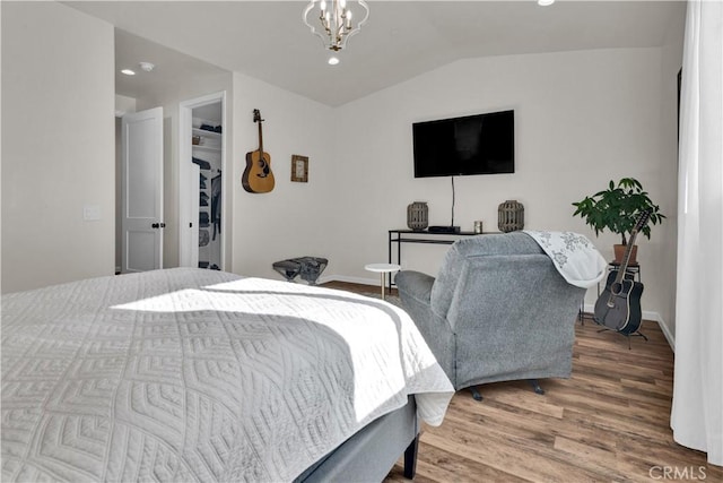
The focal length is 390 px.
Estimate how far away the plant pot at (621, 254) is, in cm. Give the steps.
Edge pixels: (613, 254), (637, 254)
Actual size ≈ 20.2 cm
Size in pixels = 637 − 613 = 24 px
Distance from the camera = focal length × actual size ÷ size in pixels = 390 × 20.2 ÷ 24 = 328.2 cm
